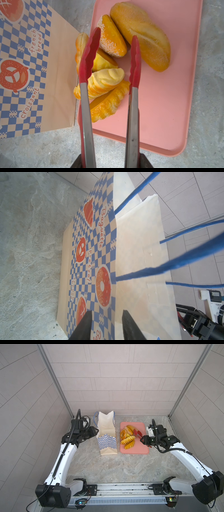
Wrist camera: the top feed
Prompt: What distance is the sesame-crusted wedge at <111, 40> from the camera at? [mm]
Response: Depth: 257 mm.

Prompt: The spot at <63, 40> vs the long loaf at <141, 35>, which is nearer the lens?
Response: It looks like the long loaf at <141, 35> is nearer.

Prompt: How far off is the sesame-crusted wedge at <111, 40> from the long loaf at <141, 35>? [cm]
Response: About 6.5 cm, straight-line.

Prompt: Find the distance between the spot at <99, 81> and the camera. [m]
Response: 0.198 m or so.

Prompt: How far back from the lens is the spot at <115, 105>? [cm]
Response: About 23.1 cm.

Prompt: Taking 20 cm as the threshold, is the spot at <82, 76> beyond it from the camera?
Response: No

